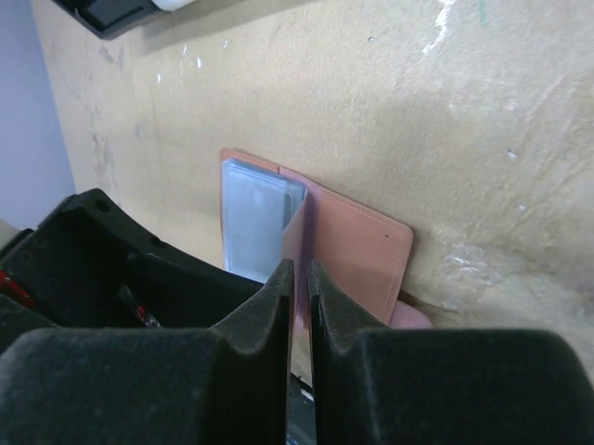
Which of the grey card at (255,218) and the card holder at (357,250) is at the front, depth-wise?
The card holder.
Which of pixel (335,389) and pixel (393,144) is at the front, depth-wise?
Pixel (335,389).
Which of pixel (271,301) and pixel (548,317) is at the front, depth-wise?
Pixel (271,301).
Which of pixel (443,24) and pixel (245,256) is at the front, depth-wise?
Pixel (443,24).
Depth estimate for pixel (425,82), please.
Around 15.0 centimeters.
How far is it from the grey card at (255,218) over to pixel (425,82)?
Around 13.2 centimeters.
